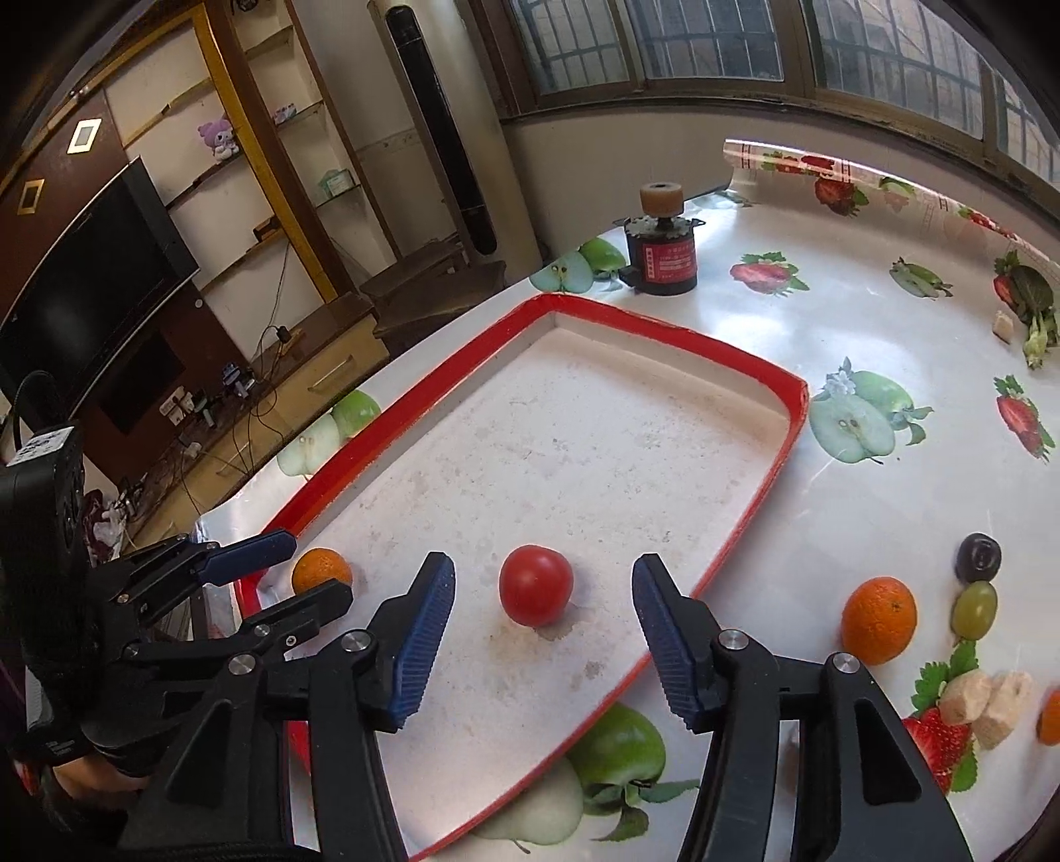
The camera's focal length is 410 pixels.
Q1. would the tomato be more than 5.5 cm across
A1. No

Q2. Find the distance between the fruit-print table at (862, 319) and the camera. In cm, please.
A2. Around 24 cm

